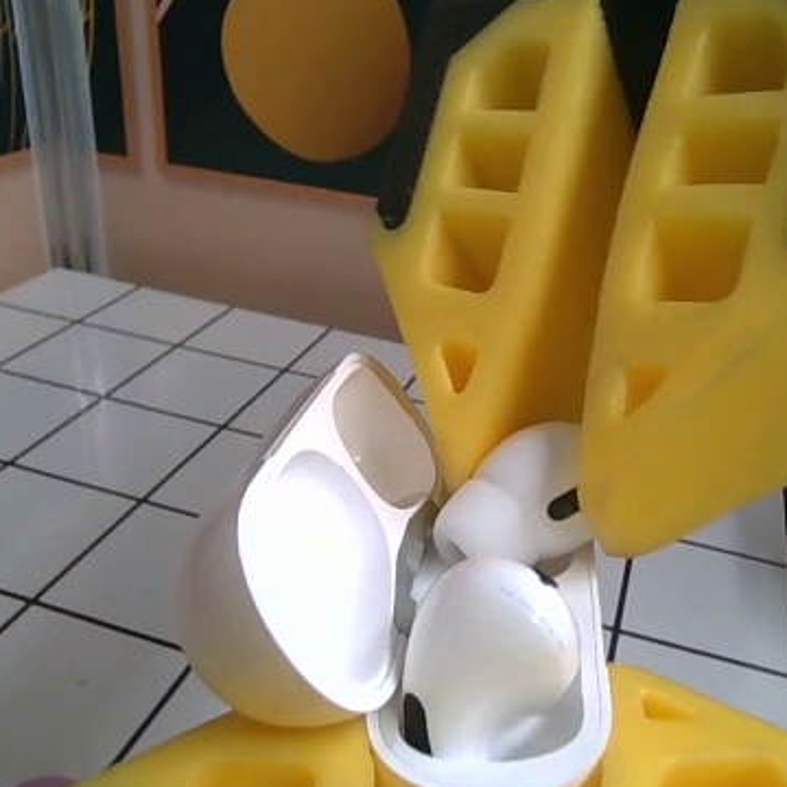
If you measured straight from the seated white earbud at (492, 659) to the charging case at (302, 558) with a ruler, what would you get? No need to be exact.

2 cm

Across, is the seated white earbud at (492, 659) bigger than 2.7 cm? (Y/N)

N

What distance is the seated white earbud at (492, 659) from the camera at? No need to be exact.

7 cm

